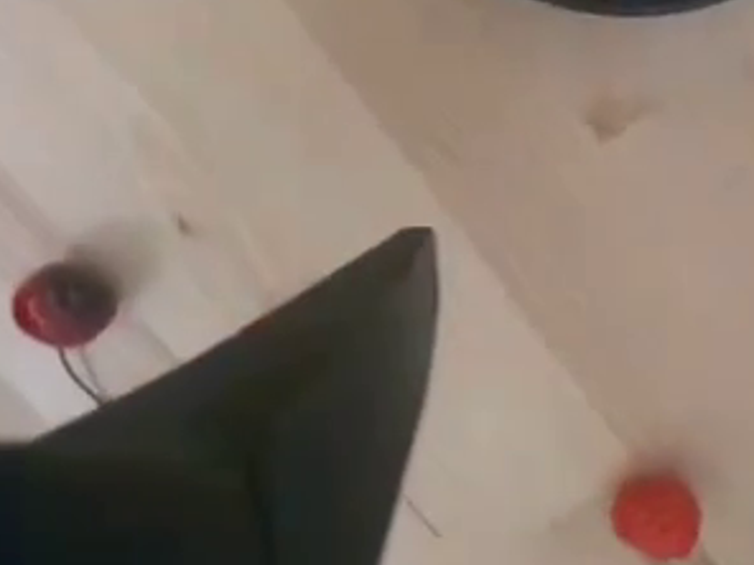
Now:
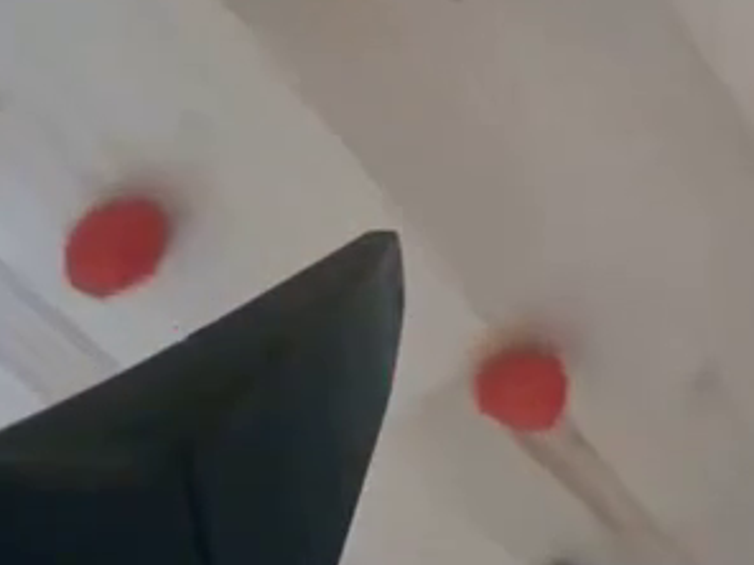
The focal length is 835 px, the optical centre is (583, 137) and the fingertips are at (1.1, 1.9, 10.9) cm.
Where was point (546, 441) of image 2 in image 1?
out of view
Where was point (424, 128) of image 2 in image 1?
[572, 261]
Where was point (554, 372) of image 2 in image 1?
[687, 503]
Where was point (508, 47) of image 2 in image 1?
[655, 192]
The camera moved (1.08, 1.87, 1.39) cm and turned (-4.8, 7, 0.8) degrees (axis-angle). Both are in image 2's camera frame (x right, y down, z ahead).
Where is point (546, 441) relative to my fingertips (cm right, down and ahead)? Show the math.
Same point in image 1: out of view, so can't triangulate
Depth by eye: about 27.0 cm
Right of the camera = (x - centre x) * depth / focal length = (546 - 583) * 27.0 / 835 = -1.2 cm
Down from the camera = (y - centre y) * depth / focal length = (441 - 137) * 27.0 / 835 = 9.8 cm
From the fingertips = (right, down, depth) - fingertips = (-1.2, 9.8, 27.0) - (1.1, 1.9, 10.9) = (-2.3, 7.9, 16.1) cm
If I closed now, would that point be between the fingertips? no
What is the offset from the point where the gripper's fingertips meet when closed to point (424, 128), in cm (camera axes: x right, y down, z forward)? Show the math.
Same point in image 1: (572, 261)
Lens distortion: small
Corrected for the turn = (572, 261) rotated by (4.8, -7, -0.8) degrees = (471, 192)
Disparity in y = 192 - 128 = 64 px
Pixels from centre = 192 - 137 = 55 px
Depth = (focal length * move down - pixels from centre * move ahead) / disparity = (835 * 1.87 - 55 * 1.39) / 64 = (1561.45 - 76.45) / 64 = 1485 / 64 = 23.2 cm
Right of the camera = (x - centre x) * depth / focal length = (424 - 583) * 23.2 / 835 = -4.4 cm
Down from the camera = (y - centre y) * depth / focal length = (128 - 137) * 23.2 / 835 = -0.3 cm
From the fingertips = (right, down, depth) - fingertips = (-4.4, -0.3, 23.2) - (1.1, 1.9, 10.9) = (-5.5, -2.2, 12.3) cm
If I closed now, would that point be between the fingertips? no
